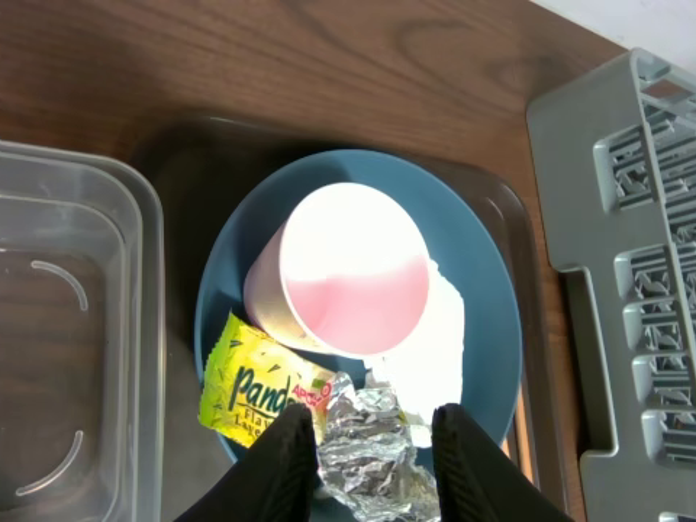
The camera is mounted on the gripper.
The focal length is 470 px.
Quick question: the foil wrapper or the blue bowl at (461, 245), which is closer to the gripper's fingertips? foil wrapper
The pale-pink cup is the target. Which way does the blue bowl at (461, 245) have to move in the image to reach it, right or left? left
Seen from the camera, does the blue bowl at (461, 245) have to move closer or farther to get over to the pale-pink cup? closer
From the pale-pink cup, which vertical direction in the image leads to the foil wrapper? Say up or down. down
